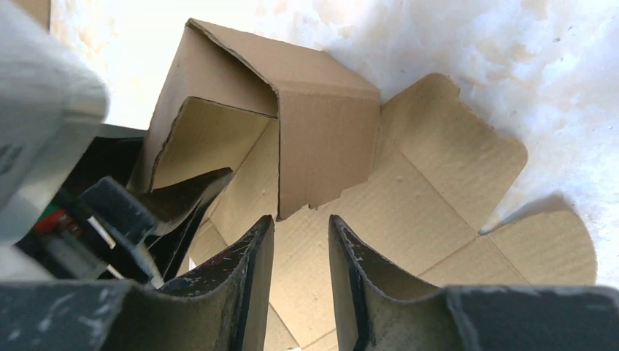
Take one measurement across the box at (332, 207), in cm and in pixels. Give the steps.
Actual span: about 20.5 cm
Edge pixels: (141, 165), (595, 265)
Apparent span = sqrt((595 - 141)^2 + (265 - 165)^2) = 465 px
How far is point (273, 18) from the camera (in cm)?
21.3
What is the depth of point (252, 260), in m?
0.092
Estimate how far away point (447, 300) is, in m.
0.036
